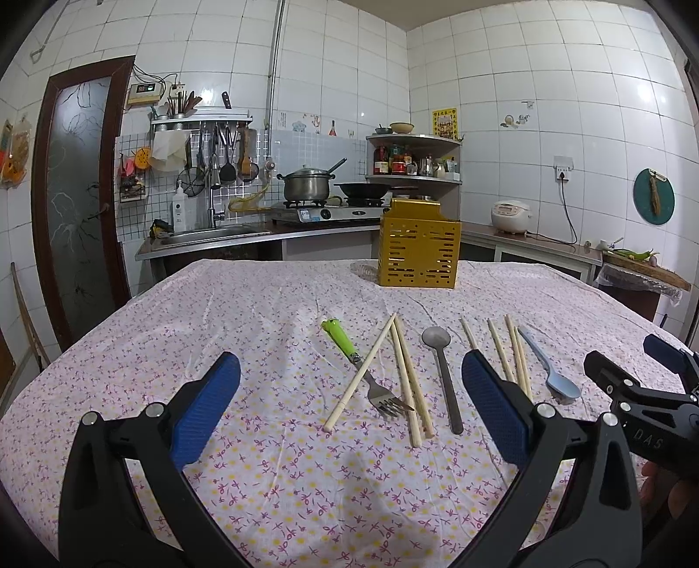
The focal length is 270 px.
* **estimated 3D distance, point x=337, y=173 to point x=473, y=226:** 40 in
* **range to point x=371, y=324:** 14 in
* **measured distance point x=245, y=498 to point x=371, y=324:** 11 in
